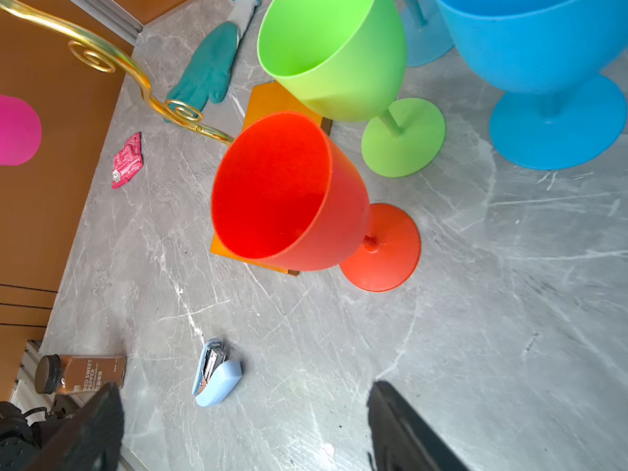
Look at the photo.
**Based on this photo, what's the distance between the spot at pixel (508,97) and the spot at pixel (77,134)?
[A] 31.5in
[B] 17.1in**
[A]

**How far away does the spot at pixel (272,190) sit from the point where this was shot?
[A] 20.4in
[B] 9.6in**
[B]

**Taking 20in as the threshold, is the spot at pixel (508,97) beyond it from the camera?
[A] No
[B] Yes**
[A]

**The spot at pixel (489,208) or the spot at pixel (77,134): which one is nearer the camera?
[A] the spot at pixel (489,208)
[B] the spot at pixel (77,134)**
[A]

